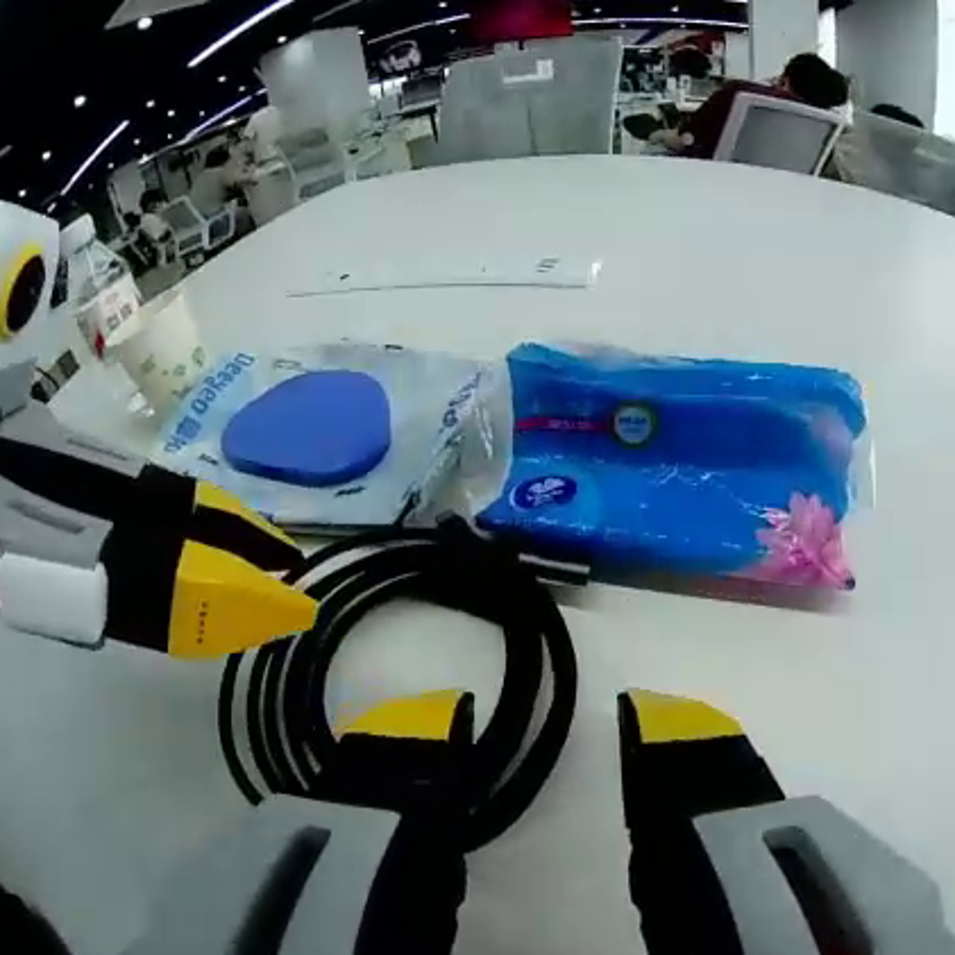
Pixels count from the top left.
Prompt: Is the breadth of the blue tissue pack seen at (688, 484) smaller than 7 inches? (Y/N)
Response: Y

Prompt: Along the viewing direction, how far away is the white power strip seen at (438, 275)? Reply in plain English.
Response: 14.9 inches.

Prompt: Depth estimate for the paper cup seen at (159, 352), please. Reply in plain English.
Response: Somewhere near 9.3 inches.

